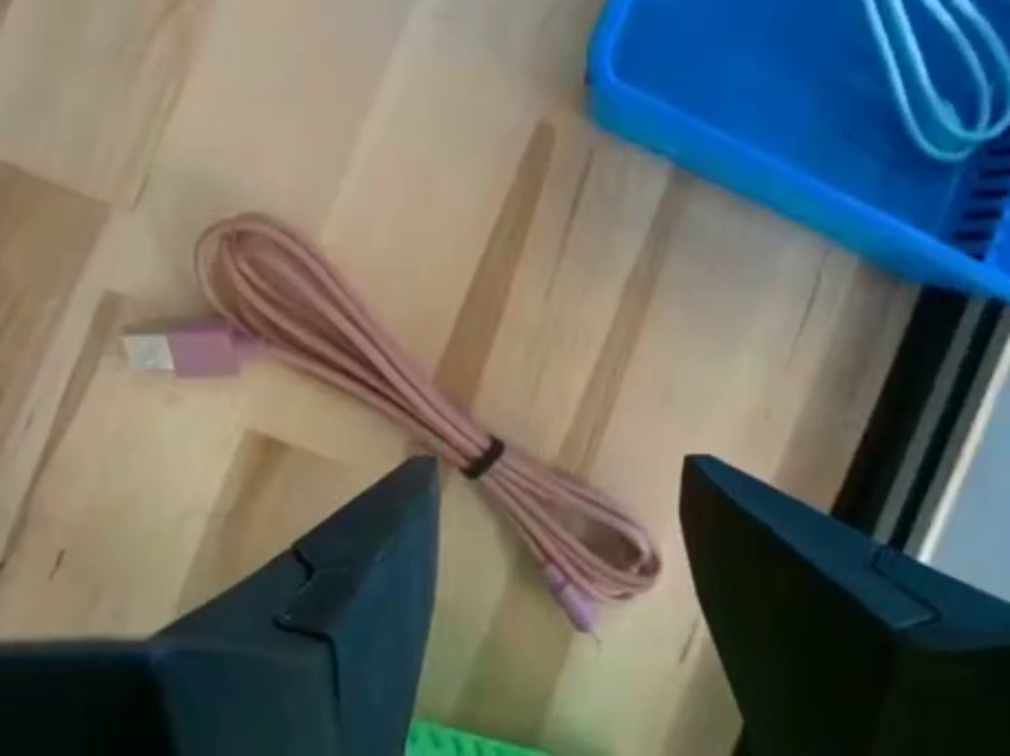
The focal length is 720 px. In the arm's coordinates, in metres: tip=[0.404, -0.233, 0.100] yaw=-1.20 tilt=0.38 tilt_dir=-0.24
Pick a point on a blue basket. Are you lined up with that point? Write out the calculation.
Blue basket: at (821, 126)
Going straight down, the gripper lands at: (462, 406)
Gap right in the picture ≈ 0.113 m
Gap up in the picture ≈ 0.086 m
Picture right, in the arm's axes = (cos(yaw), sin(yaw)) = (cos(-1.20), sin(-1.20)) = (0.362, -0.932)
Picture up, in the arm's axes = (-sin(yaw), cos(yaw)) = (0.932, 0.362)
Move = gap right × picture right + gap up × picture up = 0.113 × (0.362, -0.932) + 0.086 × (0.932, 0.362) = (0.121, -0.074) m
New position = tip + move = (0.404, -0.233) + (0.121, -0.074) = (0.525, -0.307) m
Length of the move = √(0.121² + (-0.074)²) = 0.142 m
Lined up (within 0.02 m)? 0.142 ≥ 0.02, so no
